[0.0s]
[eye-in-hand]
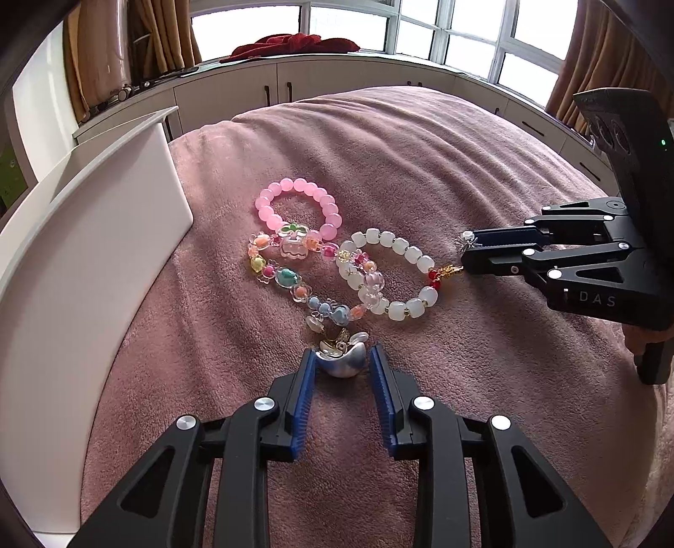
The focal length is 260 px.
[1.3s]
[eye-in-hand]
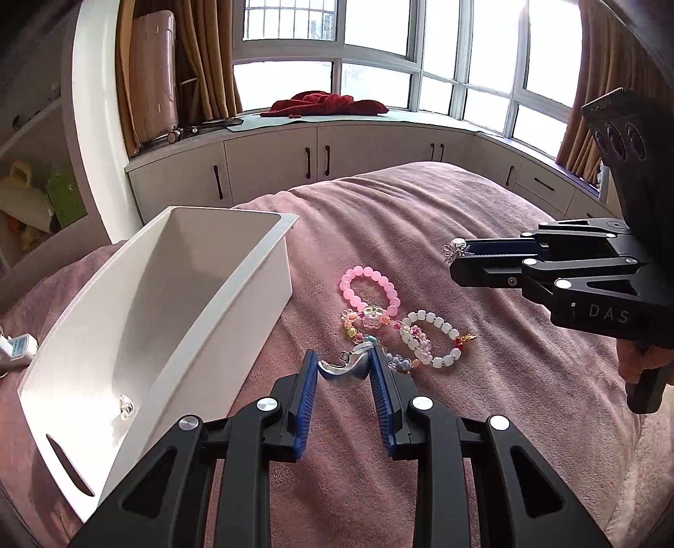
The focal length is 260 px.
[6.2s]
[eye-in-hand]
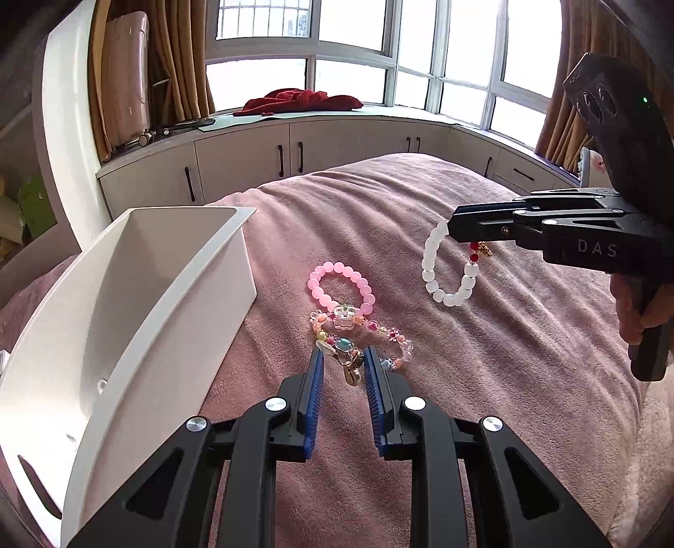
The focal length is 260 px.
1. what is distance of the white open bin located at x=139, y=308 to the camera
About 23.8 cm.
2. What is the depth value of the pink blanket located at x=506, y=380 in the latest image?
19.2 cm, roughly.
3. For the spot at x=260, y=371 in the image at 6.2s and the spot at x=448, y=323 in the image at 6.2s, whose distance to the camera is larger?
The spot at x=448, y=323 in the image at 6.2s is more distant.
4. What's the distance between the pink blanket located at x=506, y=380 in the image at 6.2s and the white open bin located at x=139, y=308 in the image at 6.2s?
Close to 39.6 cm.
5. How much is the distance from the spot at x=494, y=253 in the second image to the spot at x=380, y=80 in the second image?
Roughly 189.8 cm.
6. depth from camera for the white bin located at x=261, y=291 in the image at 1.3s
Somewhere near 21.0 cm.
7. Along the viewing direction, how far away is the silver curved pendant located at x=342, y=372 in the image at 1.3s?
I'd say 11.7 cm.
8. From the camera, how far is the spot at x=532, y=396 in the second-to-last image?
It's 18.9 cm away.
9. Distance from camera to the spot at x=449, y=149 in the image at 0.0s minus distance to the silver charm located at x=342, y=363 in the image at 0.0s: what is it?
11.7 cm farther.
